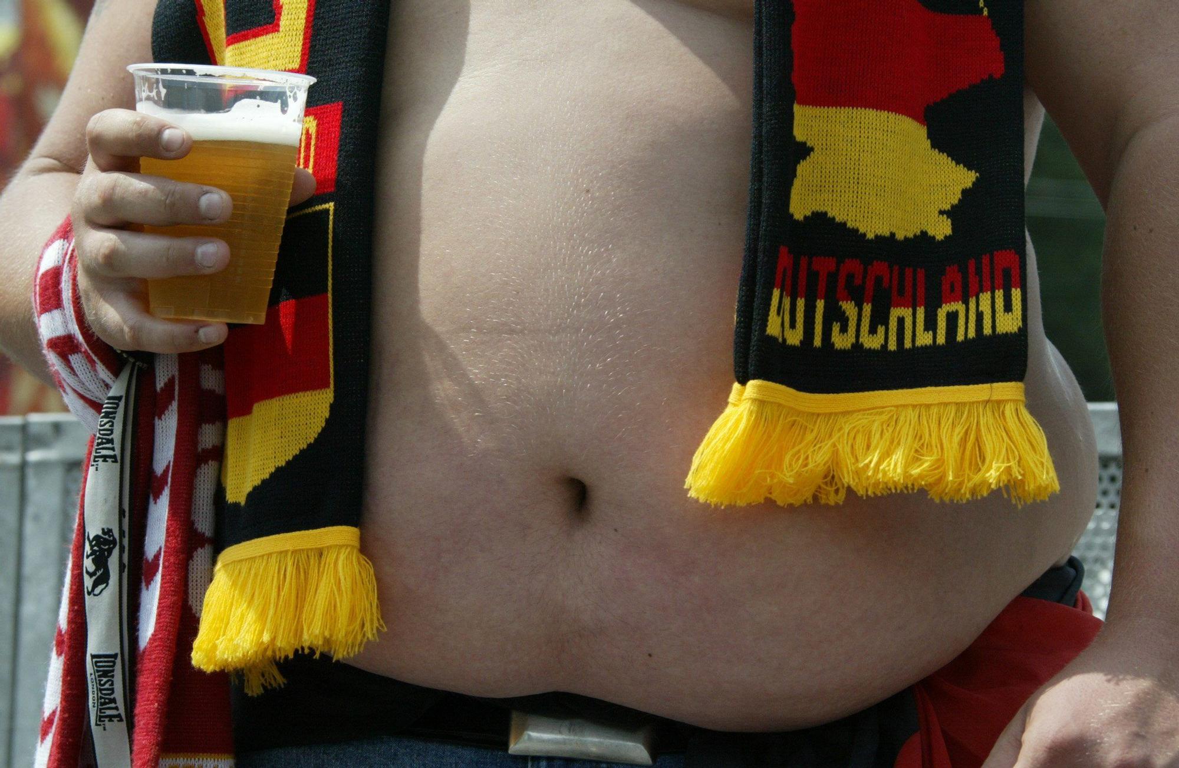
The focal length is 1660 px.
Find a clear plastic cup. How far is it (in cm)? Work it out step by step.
Pixel: (233, 165)
Opposite edges: (226, 68), (226, 320)
Apparent span = 320 - 68 = 252 px
Physical span: about 12.8 cm
Distance from the camera = focal length * physical span / apparent span = 1660 * 12.8 / 252 = 84.3 cm
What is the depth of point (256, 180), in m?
0.843
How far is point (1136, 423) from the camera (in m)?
0.813
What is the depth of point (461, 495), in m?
0.877
